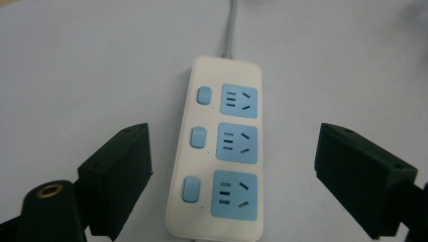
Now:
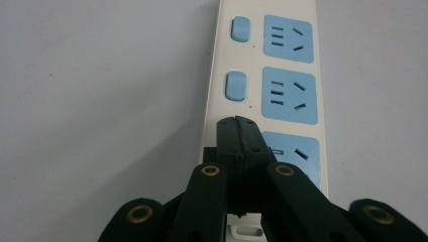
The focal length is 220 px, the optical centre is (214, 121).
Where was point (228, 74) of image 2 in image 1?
[193, 129]
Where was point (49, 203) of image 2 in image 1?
hidden
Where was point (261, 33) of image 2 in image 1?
[219, 97]
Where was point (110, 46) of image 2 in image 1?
[111, 107]
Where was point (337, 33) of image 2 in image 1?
[285, 91]
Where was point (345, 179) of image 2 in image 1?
[288, 206]
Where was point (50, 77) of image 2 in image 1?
[67, 130]
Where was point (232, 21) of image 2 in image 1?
[198, 89]
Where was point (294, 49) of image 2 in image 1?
[243, 109]
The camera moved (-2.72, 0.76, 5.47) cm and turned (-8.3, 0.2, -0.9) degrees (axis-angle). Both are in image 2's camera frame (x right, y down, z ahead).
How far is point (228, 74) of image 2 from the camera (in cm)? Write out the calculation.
Match in image 1: (193, 129)
Lens distortion: small
Corrected for the turn = (193, 129) rotated by (8.3, -0.2, 0.9) degrees = (192, 97)
Parallax in x = 192 - 228 = -36 px
Pixels from centre = 192 - 214 = -22 px
Depth = (focal length * move right - pixels from centre * move ahead) / parallax = (220 * (-2.72) - (-22) * 5.47) / (-36) = (-598.4 - (-120.34)) / (-36) = -478.06 / (-36) = 13.3 cm
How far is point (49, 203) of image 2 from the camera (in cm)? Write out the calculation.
Match in image 1: hidden, so can't triangulate
Estimated depth: about 12.7 cm
